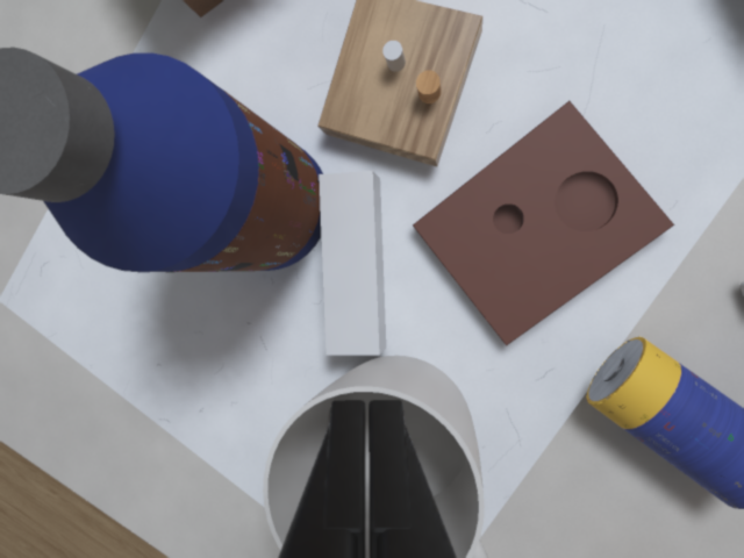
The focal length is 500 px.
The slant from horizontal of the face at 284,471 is 90°.
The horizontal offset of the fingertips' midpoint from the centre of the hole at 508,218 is 7 centimetres.
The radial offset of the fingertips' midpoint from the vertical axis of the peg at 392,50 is 13 centimetres.
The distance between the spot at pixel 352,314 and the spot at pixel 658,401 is 12 centimetres.
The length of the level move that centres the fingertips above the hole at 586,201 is 10 centimetres.
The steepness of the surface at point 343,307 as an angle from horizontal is 0°.
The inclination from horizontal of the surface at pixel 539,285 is 0°.
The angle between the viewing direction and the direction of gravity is 11°.
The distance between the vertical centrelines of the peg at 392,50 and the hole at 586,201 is 10 centimetres.
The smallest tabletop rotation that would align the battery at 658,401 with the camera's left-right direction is 36°.
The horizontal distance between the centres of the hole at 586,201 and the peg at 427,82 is 8 centimetres.
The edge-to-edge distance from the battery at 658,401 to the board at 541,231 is 3 centimetres.
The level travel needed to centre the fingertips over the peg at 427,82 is 11 centimetres.
